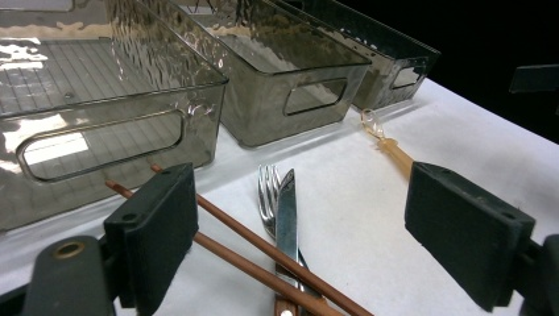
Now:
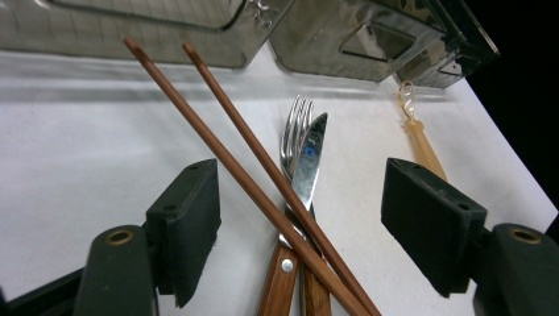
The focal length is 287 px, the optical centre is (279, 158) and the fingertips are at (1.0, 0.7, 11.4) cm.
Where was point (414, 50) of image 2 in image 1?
[353, 85]
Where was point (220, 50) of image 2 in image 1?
[184, 157]
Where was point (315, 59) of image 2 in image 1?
[269, 129]
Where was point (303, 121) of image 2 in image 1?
[274, 184]
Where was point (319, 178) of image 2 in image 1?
[304, 226]
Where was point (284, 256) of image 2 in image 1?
[281, 308]
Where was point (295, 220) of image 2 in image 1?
[286, 272]
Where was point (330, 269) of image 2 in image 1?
[333, 307]
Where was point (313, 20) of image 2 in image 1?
[250, 103]
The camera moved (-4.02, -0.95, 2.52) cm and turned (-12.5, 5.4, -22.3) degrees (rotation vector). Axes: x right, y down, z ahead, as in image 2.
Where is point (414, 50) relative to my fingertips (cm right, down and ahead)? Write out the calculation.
In image 1: (353, 85)
Lens distortion: small
Without the rotation = (353, 85) rotated by (12.5, -5.4, 22.3) degrees = (365, 49)
Shift in x = 365 - 414 = -49 px
Pixels from centre = 365 - 279 = 86 px
Depth = (focal length * move right - pixels from centre * move ahead) / shift = (287 * (-4.02) - 86 * 2.52) / (-49) = (-1153.74 - 216.72) / (-49) = -1370.46 / (-49) = 28.0 cm
Right of the camera = (x - centre x) * depth / focal length = (414 - 279) * 28.0 / 287 = 13.2 cm
Down from the camera = (y - centre y) * depth / focal length = (50 - 158) * 28.0 / 287 = -10.5 cm
From the fingertips = (right, down, depth) - fingertips = (13.2, -10.5, 28.0) - (1.0, 0.7, 11.4) = (12.2, -11.2, 16.6) cm
Between the fingers? no
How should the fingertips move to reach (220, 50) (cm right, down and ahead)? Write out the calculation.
In image 1: (184, 157)
Lens distortion: small
Without the rotation = (184, 157) rotated by (12.5, -5.4, 22.3) degrees = (170, 49)
Shift in x = 170 - 220 = -50 px
Pixels from centre = 170 - 279 = -109 px
Depth = (focal length * move right - pixels from centre * move ahead) / shift = (287 * (-4.02) - (-109) * 2.52) / (-50) = (-1153.74 - (-274.68)) / (-50) = -879.06 / (-50) = 17.6 cm
Right of the camera = (x - centre x) * depth / focal length = (220 - 279) * 17.6 / 287 = -3.6 cm
Down from the camera = (y - centre y) * depth / focal length = (50 - 158) * 17.6 / 287 = -6.6 cm
From the fingertips = (right, down, depth) - fingertips = (-3.6, -6.6, 17.6) - (1.0, 0.7, 11.4) = (-4.6, -7.3, 6.2) cm
Between the fingers? no
